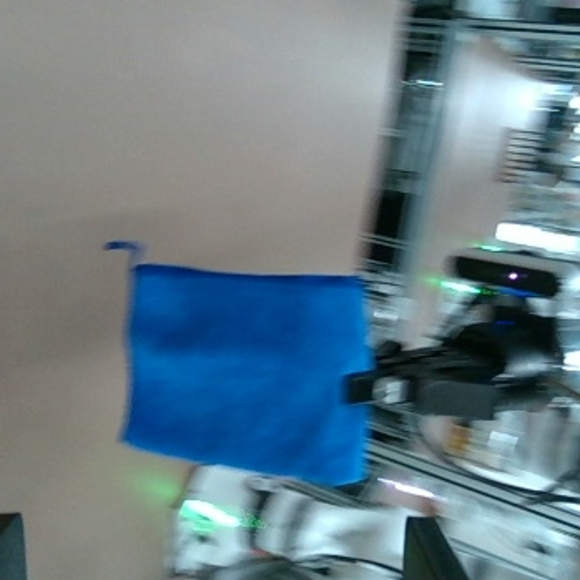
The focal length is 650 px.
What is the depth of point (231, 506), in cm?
110.4
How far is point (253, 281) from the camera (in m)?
0.48
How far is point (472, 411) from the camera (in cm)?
46.1
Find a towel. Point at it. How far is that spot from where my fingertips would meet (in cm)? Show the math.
Where the fingertips would meet: at (214, 554), depth: about 16.4 cm
Towel: at (246, 369), depth: about 46.9 cm
Ahead = object depth - fingertip depth = 46.9 - 16.4 = 30.5 cm
Right of the fingertips: about 0.5 cm
Down from the fingertips: about -2.0 cm
Total distance = sqrt(ahead^2 + right^2 + down^2) = sqrt(30.5^2 + 0.5^2 + (-2.0)^2) = 30.6 cm
